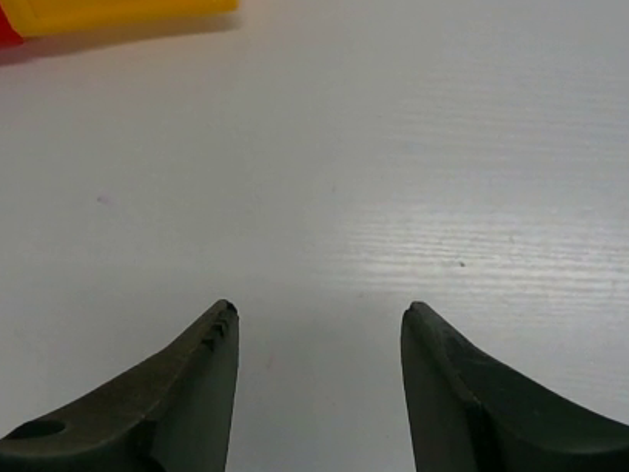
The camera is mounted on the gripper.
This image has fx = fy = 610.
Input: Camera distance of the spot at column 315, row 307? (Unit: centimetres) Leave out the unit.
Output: 31.6
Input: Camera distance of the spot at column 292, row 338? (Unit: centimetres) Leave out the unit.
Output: 31.6
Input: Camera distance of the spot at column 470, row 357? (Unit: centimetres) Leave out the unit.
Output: 10.5
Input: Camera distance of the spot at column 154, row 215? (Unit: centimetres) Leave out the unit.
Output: 32.9
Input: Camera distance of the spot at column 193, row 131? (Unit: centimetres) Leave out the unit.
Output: 33.2
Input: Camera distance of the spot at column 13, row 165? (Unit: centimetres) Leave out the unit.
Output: 33.8
